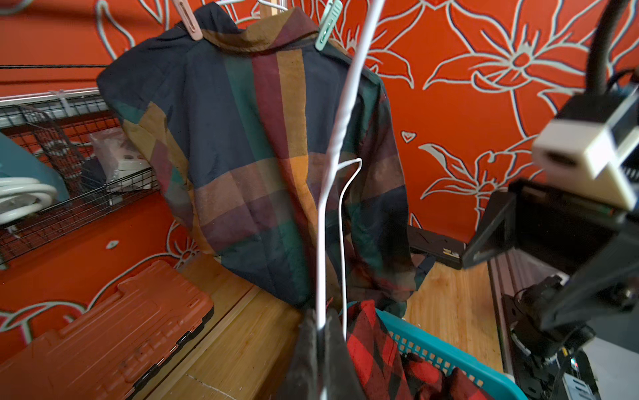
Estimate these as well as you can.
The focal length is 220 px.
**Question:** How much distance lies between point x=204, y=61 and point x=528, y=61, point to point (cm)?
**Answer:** Approximately 65.5 cm

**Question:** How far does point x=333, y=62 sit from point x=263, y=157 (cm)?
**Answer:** Approximately 16.8 cm

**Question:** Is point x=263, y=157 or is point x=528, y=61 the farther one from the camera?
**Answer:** Point x=528, y=61

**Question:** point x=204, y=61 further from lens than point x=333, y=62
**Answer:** No

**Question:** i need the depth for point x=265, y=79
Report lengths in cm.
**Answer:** Approximately 30.5 cm

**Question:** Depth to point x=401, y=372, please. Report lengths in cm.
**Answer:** Approximately 30.9 cm

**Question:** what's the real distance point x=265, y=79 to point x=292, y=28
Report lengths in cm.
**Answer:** Approximately 6.9 cm

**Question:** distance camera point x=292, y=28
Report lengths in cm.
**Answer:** Approximately 28.8 cm

